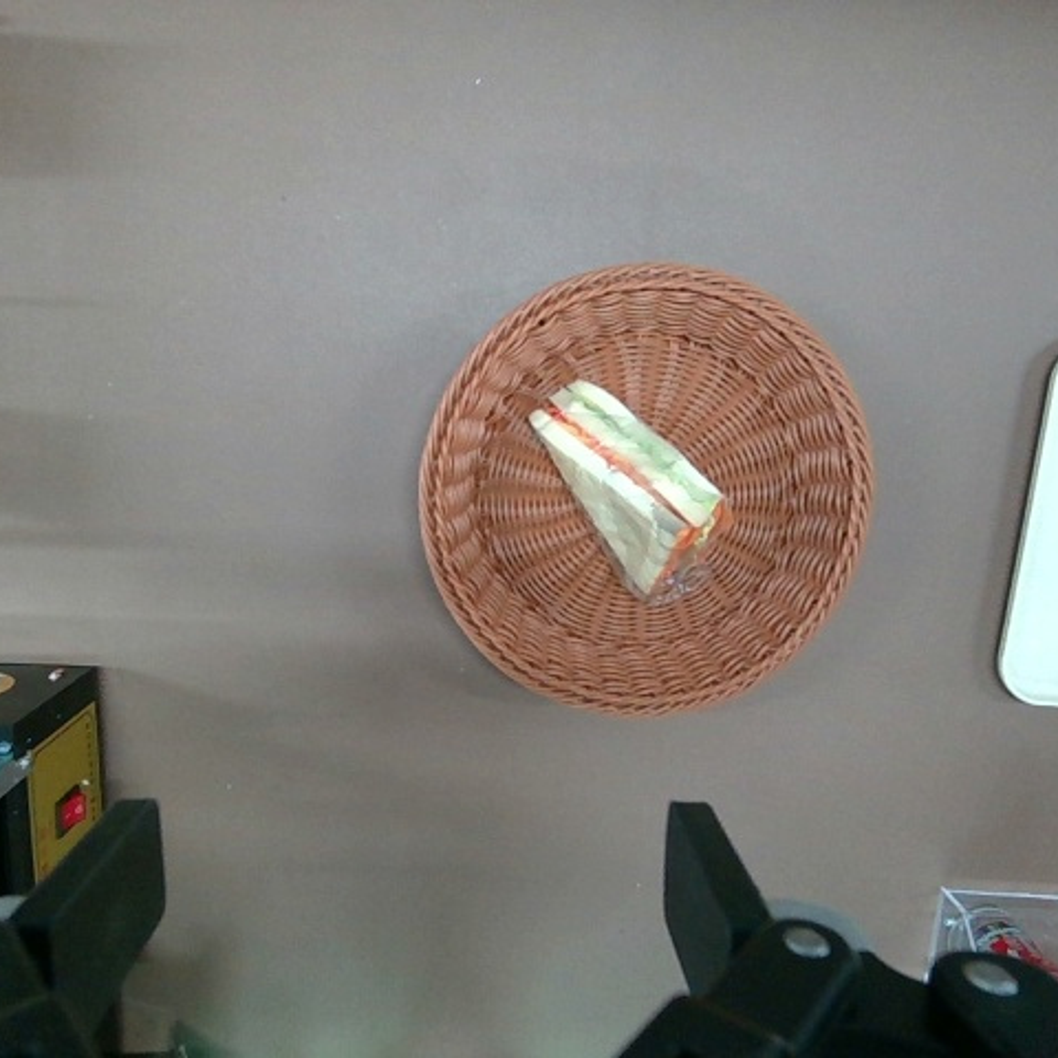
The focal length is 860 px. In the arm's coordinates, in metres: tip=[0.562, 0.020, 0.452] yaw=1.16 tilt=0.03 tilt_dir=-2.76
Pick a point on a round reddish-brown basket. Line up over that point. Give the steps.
Round reddish-brown basket: pixel (479, 530)
Where the gripper would land: (476, 526)
Offset right in the picture ≈ 0.002 m
Offset up in the picture ≈ -0.002 m
Picture right, in the arm's axes = (cos(yaw), sin(yaw)) = (cos(1.16), sin(1.16)) = (0.399, 0.917)
Picture up, in the arm's axes = (-sin(yaw), cos(yaw)) = (-0.917, 0.399)
Move = offset right × picture right + offset up × picture up = 0.002 × (0.399, 0.917) + (-0.002) × (-0.917, 0.399) = (0.003, 0.001) m
Target = tip + move = (0.562, 0.020) + (0.003, 0.001) = (0.565, 0.021) m
Distance to move = √(0.003² + 0.001²) = 0.003 m
Lined up to begin with (within 0.02 m)? 0.003 < 0.02, so yes
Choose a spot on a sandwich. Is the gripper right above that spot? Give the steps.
Sandwich: pixel (629, 486)
Where the gripper would land: (476, 526)
Offset right in the picture ≈ 0.092 m
Offset up in the picture ≈ 0.034 m
Picture right, in the arm's axes = (cos(yaw), sin(yaw)) = (cos(1.16), sin(1.16)) = (0.399, 0.917)
Picture up, in the arm's axes = (-sin(yaw), cos(yaw)) = (-0.917, 0.399)
Move = offset right × picture right + offset up × picture up = 0.092 × (0.399, 0.917) + 0.034 × (-0.917, 0.399) = (0.006, 0.098) m
Target = tip + move = (0.562, 0.020) + (0.006, 0.098) = (0.568, 0.118) m
Distance to move = √(0.006² + 0.098²) = 0.098 m
Lined up (within 0.02 m)? 0.098 ≥ 0.02, so no
